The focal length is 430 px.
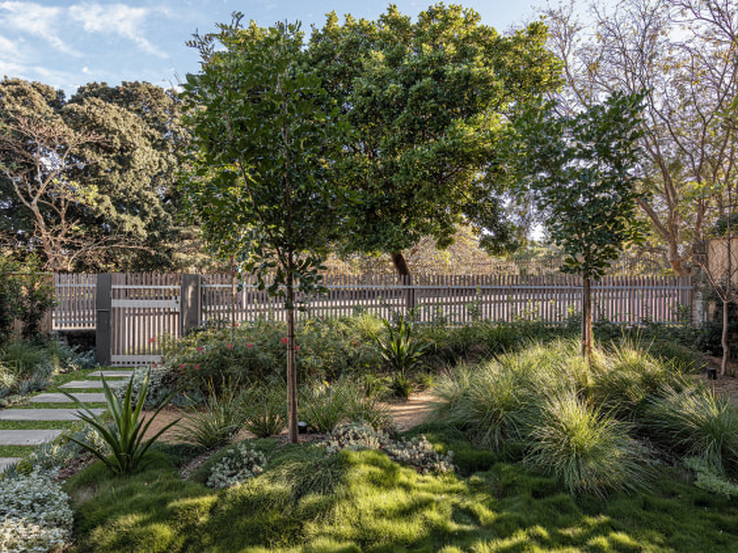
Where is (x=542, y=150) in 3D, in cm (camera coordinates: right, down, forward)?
(201, -148, 519)

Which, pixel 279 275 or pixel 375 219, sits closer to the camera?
pixel 279 275

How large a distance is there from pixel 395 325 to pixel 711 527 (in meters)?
5.49

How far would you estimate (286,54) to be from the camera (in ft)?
10.0

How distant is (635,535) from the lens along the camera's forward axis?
2727mm

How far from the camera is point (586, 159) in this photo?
517cm

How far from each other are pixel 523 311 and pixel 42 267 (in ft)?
47.1

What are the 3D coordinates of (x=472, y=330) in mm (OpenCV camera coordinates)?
(1775, 948, 7619)

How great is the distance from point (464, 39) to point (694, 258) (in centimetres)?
667

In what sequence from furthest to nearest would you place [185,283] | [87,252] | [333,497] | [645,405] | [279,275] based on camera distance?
[87,252] → [185,283] → [645,405] → [279,275] → [333,497]

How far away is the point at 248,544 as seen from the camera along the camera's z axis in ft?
7.78

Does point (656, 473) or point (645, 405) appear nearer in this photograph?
point (656, 473)

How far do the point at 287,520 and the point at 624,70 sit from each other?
12.4 metres

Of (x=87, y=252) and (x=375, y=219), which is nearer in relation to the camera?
(x=375, y=219)

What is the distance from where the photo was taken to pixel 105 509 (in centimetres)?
253

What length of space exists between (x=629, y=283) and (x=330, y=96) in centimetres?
796

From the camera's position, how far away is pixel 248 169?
10.4 ft

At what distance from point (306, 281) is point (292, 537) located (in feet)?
5.49

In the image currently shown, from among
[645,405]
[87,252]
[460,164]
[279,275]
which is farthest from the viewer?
[87,252]

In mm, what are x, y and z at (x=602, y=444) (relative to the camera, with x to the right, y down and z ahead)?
(1757, 1280, 3394)

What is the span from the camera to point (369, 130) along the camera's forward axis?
10.1 metres

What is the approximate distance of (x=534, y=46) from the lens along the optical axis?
994 cm

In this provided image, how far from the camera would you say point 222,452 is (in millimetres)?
3227
